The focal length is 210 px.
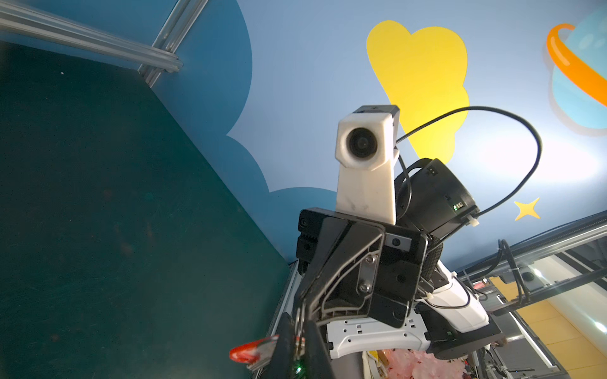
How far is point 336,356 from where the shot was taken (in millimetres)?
395

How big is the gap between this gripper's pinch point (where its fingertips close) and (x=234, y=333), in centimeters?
42.3

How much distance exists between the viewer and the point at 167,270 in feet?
1.305

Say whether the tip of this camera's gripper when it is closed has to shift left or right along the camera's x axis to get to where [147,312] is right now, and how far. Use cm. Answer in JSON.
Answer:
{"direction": "left", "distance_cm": 24.4}

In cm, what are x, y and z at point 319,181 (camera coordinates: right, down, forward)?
(6.4, -7.9, 65.0)

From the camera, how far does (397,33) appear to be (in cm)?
48.3

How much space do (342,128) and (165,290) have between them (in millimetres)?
401

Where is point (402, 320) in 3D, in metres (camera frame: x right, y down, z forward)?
(0.077, 0.076, 0.157)

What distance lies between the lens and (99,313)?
0.297 meters

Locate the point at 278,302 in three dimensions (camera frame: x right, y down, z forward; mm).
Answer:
(-56, 245, 599)

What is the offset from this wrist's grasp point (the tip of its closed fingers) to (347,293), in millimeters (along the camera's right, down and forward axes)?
(33, 1, 46)

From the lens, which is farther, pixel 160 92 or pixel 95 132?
pixel 160 92

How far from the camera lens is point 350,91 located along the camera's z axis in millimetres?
544

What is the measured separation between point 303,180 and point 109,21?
54.2 centimetres

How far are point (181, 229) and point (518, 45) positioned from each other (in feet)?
2.660

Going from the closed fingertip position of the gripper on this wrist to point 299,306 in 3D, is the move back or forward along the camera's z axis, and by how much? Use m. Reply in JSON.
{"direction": "forward", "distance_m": 0.018}

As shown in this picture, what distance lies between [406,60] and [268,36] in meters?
0.338

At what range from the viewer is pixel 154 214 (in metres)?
0.429

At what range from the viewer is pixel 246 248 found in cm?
59.7

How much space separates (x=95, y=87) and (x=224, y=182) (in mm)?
334

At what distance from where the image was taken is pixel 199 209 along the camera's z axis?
1.723 ft

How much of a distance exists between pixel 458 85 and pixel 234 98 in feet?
1.871

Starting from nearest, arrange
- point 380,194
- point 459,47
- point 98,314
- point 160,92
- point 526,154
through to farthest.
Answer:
point 380,194, point 98,314, point 459,47, point 526,154, point 160,92

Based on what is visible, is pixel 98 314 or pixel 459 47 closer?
pixel 98 314

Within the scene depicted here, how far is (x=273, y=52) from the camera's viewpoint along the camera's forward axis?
21.32 inches

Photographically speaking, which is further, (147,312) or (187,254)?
(187,254)

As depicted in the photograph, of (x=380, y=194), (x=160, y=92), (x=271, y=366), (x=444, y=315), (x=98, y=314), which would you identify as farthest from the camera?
(x=160, y=92)
